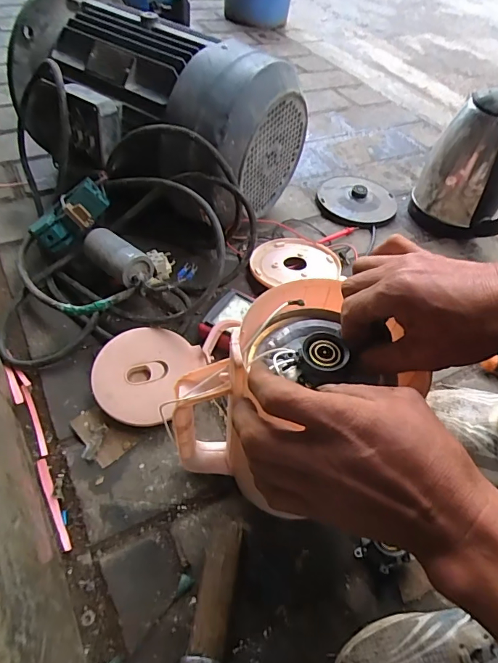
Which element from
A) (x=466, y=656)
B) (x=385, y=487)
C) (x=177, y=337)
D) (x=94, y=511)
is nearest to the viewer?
(x=385, y=487)

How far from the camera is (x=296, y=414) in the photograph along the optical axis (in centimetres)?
25.3

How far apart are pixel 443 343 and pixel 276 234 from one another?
1.725 ft

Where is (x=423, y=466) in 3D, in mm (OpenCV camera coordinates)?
(96, 74, 240)

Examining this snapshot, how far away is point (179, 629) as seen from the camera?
1.282 ft

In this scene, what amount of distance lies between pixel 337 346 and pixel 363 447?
0.11 metres

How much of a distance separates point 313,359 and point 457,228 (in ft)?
1.98

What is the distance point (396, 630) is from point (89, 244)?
56.4cm

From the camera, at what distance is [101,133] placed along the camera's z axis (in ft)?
2.09

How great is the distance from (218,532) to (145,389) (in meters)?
0.18

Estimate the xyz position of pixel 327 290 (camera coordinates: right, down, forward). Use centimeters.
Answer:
(6.9, -3.6, 38.3)

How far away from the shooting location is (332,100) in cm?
119.9

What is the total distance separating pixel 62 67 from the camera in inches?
26.94

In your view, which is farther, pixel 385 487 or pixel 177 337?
pixel 177 337

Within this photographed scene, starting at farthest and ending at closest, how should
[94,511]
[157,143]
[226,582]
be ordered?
[157,143]
[94,511]
[226,582]

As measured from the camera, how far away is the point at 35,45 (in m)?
0.73

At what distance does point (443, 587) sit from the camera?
23.3 centimetres

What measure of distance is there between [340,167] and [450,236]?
0.29m

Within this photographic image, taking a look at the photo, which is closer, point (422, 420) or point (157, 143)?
point (422, 420)

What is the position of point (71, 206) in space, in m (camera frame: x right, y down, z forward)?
(-0.251, -0.177, 0.613)

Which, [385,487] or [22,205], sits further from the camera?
[22,205]

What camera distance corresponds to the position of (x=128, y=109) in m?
0.64

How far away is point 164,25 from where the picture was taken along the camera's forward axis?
0.66 m
